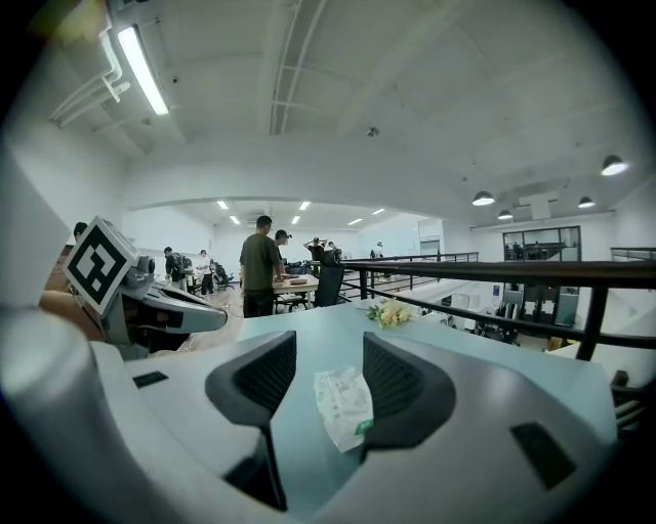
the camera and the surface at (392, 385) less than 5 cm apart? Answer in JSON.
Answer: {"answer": false}
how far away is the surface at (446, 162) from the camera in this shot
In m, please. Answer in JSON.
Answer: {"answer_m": 2.958}
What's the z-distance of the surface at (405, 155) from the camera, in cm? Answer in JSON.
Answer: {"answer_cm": 307.0}
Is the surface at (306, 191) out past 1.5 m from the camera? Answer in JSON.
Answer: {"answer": true}
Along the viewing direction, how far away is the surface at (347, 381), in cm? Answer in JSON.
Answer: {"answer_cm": 28.6}
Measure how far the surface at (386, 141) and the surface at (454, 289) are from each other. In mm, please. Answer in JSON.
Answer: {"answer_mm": 4424}
